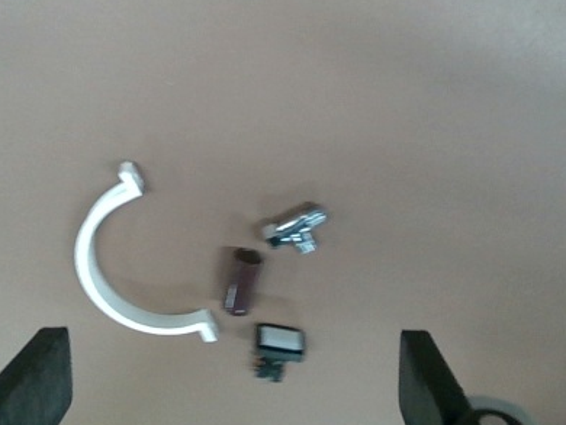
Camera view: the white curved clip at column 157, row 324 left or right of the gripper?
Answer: left
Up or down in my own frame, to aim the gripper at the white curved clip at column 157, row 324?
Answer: down
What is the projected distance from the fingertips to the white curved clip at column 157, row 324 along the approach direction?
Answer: about 382 mm
